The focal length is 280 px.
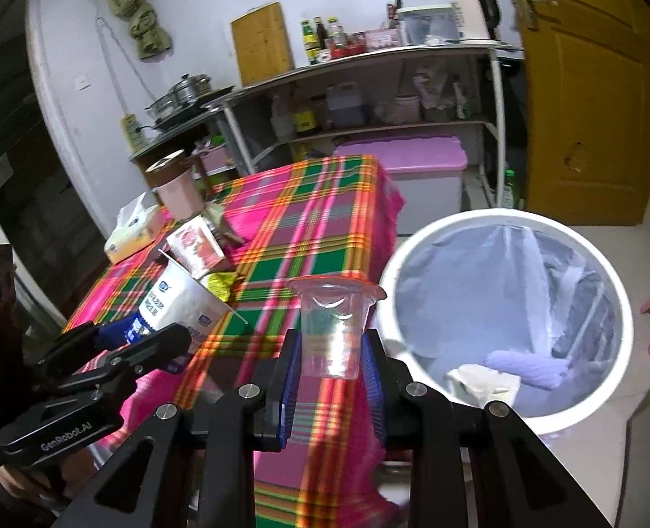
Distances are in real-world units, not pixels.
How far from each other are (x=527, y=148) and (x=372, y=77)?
0.762m

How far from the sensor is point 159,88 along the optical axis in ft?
4.172

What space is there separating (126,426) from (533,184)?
49.74 inches

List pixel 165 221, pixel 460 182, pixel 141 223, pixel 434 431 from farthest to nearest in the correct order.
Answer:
pixel 460 182
pixel 165 221
pixel 141 223
pixel 434 431

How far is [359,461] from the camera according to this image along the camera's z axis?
166 millimetres

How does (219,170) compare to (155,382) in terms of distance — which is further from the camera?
(219,170)

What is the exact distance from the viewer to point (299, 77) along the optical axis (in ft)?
2.799

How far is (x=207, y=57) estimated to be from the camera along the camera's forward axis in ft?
3.822

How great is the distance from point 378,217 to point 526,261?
0.675ft

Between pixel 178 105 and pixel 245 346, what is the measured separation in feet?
4.552

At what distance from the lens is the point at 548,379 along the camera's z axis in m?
0.202

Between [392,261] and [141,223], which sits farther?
[141,223]

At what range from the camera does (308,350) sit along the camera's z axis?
0.121m

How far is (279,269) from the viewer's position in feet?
1.010

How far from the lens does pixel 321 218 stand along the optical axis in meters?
0.366

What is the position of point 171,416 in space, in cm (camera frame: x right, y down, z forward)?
(-4.5, 4.4, 6.2)

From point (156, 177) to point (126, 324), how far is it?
0.414 meters

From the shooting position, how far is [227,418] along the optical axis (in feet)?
0.213

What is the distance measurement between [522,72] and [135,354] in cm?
137.6

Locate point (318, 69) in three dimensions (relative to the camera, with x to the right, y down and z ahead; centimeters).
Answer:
(-2.5, -68.6, 79.8)

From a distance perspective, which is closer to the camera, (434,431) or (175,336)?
(434,431)

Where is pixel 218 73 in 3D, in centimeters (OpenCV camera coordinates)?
(-61.1, -109.5, 122.0)

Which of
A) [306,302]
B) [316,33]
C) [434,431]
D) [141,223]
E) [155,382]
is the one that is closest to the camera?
[434,431]
